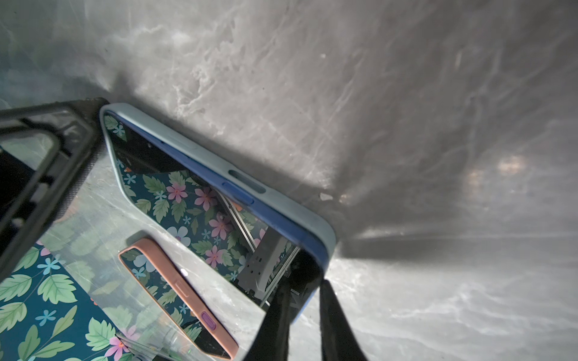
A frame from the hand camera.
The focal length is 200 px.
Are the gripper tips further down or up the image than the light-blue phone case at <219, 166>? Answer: down
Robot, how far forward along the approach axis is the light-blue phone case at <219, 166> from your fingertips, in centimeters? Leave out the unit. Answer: 3.3
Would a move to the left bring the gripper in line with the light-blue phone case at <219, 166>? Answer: yes
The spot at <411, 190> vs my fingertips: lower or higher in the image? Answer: higher
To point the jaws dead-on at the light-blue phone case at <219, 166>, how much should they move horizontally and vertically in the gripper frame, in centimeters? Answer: 4.1 left, 4.5 up
